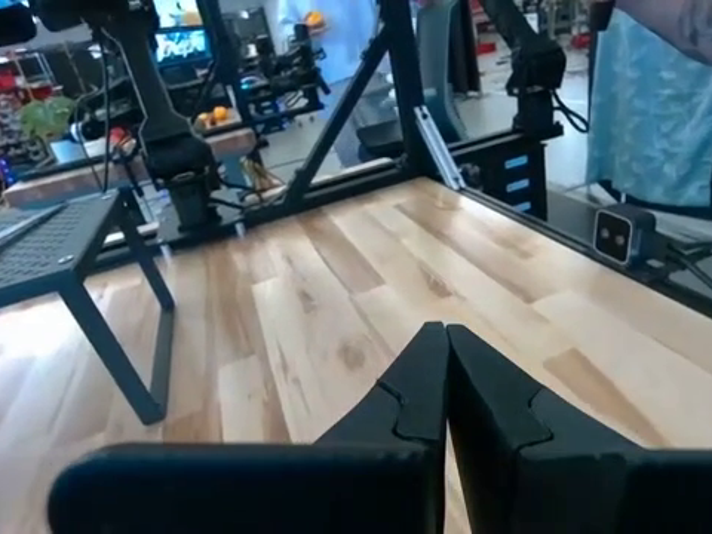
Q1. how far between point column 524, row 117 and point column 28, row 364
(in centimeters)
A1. Around 80.0 cm, point to point.

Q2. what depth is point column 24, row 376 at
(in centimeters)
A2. Its depth is about 49.6 cm.

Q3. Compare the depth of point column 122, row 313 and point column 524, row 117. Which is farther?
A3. Point column 524, row 117, by depth.

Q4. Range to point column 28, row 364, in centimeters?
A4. Roughly 51.6 cm.

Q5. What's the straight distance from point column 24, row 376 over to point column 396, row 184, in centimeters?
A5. It comes to 54.4 cm.

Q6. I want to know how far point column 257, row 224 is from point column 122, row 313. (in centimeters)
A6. Around 24.6 cm.

